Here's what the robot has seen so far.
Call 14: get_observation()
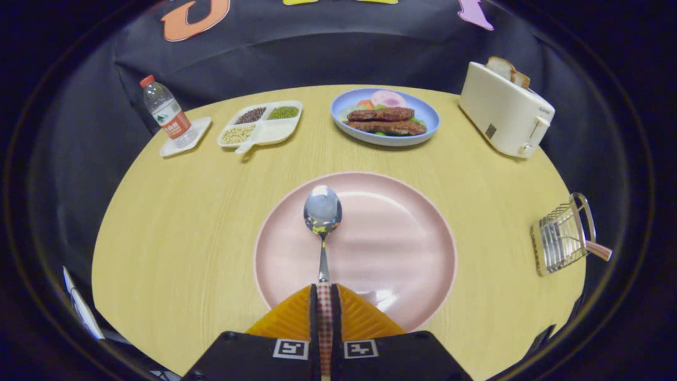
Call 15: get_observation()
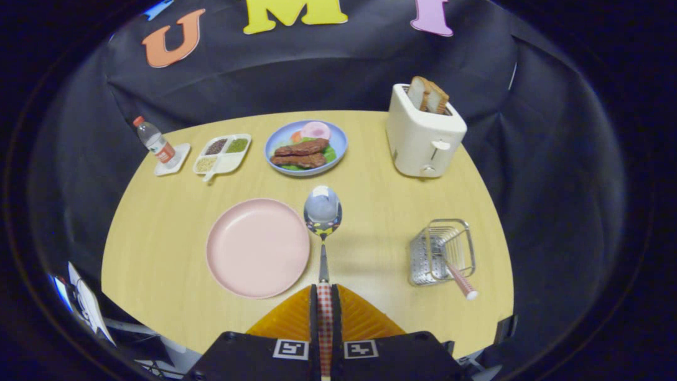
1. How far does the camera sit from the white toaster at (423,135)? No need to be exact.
34 cm
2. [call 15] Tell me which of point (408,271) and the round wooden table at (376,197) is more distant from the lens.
The round wooden table at (376,197)
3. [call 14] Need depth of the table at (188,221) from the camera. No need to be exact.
23 cm
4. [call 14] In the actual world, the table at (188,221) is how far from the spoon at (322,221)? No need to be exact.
21 cm
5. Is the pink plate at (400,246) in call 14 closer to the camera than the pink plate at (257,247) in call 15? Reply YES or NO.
YES
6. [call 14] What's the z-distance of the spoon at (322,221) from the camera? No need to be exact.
18 cm
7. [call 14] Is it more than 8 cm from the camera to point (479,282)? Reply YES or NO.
YES
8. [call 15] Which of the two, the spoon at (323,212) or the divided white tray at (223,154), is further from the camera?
The divided white tray
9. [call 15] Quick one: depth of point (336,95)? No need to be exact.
67 cm
